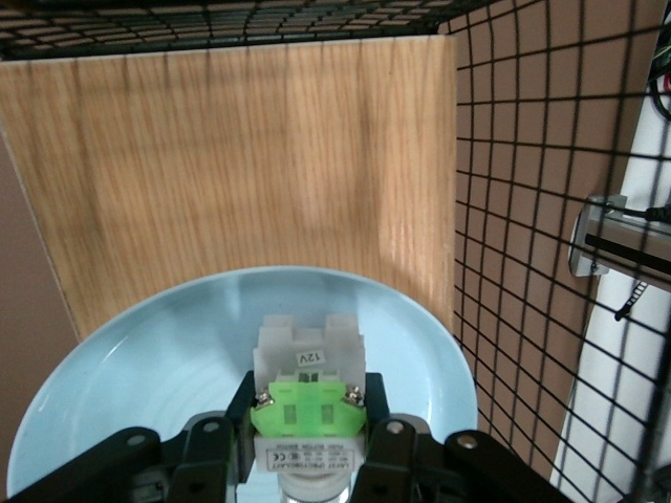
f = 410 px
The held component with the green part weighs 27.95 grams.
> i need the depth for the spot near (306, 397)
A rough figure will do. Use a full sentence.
The spot near (306, 397) appears at a camera distance of 13 cm.
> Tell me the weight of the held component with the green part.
The held component weighs 27.95 grams.
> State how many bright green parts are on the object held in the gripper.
One
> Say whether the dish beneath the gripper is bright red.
No, the dish is pale blue.
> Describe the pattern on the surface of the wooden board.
Streaky wood grain
